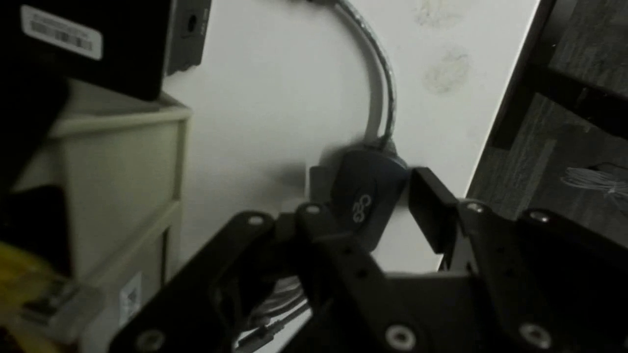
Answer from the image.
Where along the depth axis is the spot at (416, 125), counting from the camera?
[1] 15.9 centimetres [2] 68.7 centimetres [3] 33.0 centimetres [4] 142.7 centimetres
1
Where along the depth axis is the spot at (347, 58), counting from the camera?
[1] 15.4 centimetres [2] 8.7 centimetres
1
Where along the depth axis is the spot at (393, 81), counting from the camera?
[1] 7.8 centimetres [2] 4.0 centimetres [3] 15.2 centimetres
3
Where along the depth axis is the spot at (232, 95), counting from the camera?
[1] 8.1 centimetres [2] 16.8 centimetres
2
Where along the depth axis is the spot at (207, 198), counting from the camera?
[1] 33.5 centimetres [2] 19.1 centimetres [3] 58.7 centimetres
2
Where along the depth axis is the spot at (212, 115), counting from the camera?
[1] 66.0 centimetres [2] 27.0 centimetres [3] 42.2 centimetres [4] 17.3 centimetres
4
